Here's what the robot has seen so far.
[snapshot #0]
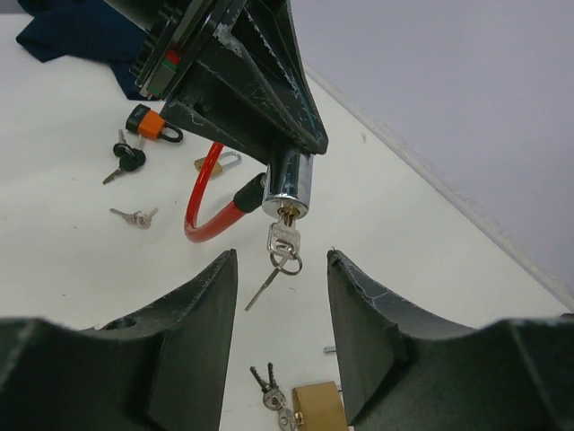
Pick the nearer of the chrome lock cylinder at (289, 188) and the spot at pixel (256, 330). The chrome lock cylinder at (289, 188).
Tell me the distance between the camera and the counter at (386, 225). Depth: 54.3 centimeters.
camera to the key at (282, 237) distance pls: The key at (282, 237) sits about 17.6 centimeters away.
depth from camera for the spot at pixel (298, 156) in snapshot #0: Roughly 18.6 centimeters from the viewpoint.
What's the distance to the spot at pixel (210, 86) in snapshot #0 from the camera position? 18.5 centimeters or so.
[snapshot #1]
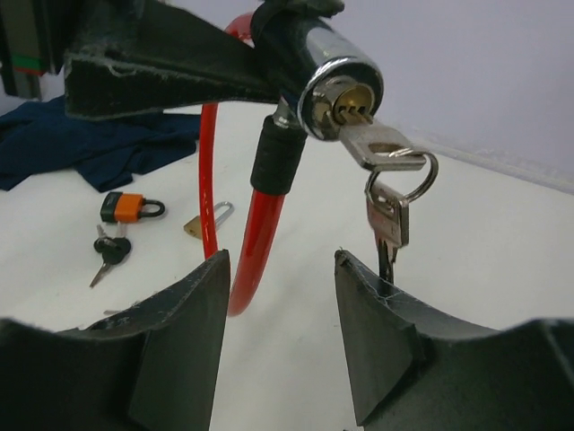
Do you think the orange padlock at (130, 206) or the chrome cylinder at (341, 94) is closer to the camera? The chrome cylinder, it seems.
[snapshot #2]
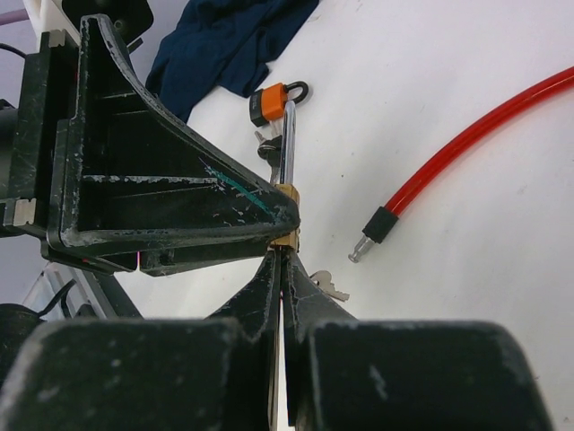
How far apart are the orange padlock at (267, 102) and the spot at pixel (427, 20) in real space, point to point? approx 18.2 centimeters
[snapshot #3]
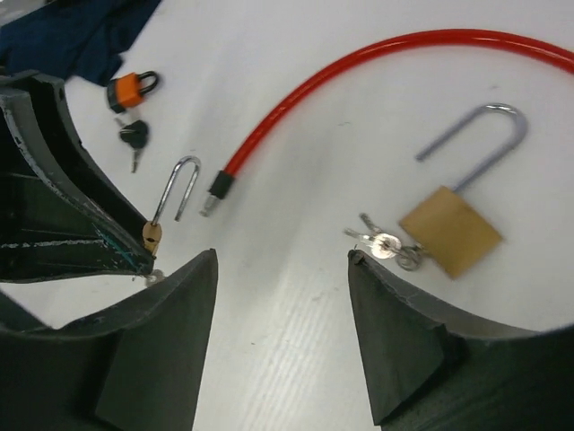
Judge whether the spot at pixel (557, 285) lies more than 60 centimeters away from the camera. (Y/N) N
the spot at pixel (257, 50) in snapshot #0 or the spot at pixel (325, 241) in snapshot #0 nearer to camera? Looks like the spot at pixel (257, 50) in snapshot #0.
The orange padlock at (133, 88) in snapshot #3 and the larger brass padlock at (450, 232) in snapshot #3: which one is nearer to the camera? The larger brass padlock is nearer.
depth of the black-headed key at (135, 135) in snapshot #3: 41.9 centimeters.
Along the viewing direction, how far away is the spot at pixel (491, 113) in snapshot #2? 25.1 centimeters or so.
